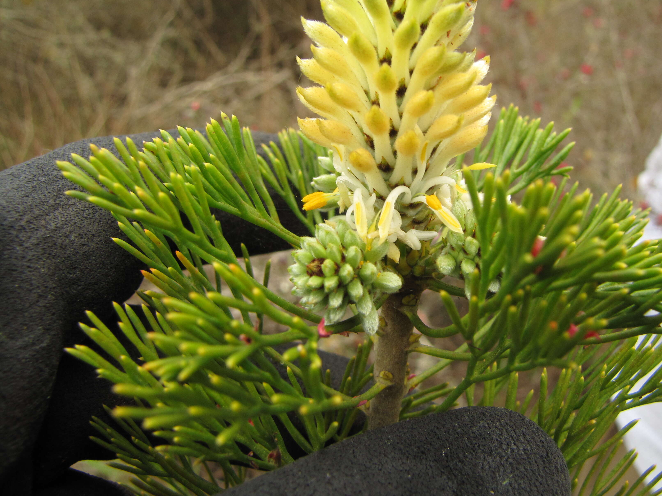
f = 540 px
[request] Report the point-to-point distance between the hairy green bud cluster located at 341,275 and the brown hairy stem located at 393,355. Roughly is fine. Write numbers in words.
[reply] three centimetres
[request] Hey, how wide's the hairy green bud cluster located at 341,275? Roughly is fine. Write numbers in words.
[reply] two centimetres
[request] i wonder if the brown hairy stem is wider than 2 centimetres
[reply] no
[request] I need to know which of the hairy green bud cluster located at 341,275 and the brown hairy stem is farther from the camera.
[reply] the brown hairy stem
